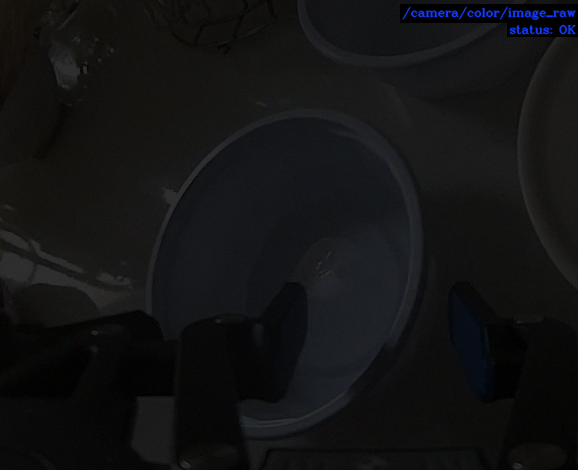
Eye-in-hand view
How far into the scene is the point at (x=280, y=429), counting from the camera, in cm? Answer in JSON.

{"estimate_cm": 15.0}

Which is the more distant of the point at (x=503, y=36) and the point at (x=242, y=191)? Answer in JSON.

{"estimate": "point at (x=242, y=191)"}

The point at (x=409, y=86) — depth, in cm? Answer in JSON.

{"estimate_cm": 21.3}

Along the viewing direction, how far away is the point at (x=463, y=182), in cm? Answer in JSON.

{"estimate_cm": 20.8}

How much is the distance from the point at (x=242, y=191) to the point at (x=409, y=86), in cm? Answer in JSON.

{"estimate_cm": 7.8}

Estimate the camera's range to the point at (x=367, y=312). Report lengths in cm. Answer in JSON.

{"estimate_cm": 18.9}

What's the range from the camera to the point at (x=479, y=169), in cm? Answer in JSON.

{"estimate_cm": 20.6}

